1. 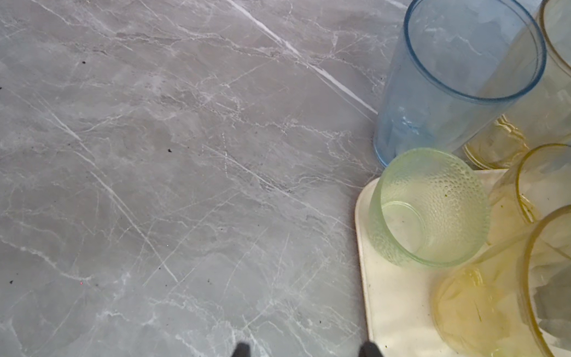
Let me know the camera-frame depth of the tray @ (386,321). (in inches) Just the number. 11.2
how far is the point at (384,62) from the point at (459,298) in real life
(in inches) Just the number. 9.0
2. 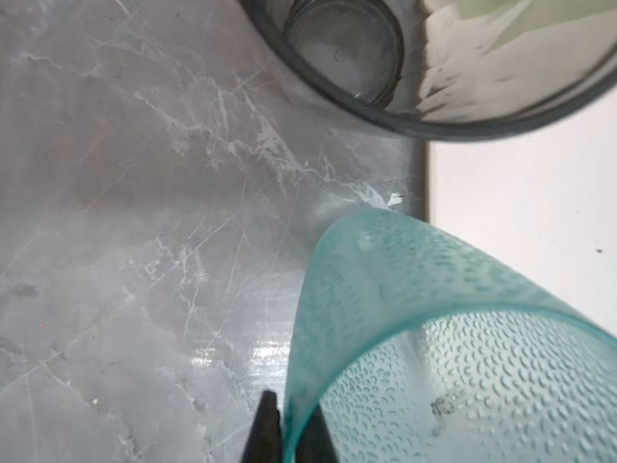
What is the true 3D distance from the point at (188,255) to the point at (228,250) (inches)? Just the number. 0.8
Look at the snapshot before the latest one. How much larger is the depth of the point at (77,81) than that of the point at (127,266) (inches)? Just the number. 2.2
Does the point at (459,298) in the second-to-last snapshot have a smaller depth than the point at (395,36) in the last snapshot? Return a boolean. False
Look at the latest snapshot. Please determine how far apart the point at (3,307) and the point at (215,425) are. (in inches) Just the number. 4.8
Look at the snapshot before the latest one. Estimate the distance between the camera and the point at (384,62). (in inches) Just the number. 14.4
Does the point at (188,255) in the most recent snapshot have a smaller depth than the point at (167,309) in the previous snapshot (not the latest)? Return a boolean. True
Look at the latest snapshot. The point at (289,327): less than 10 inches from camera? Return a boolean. True
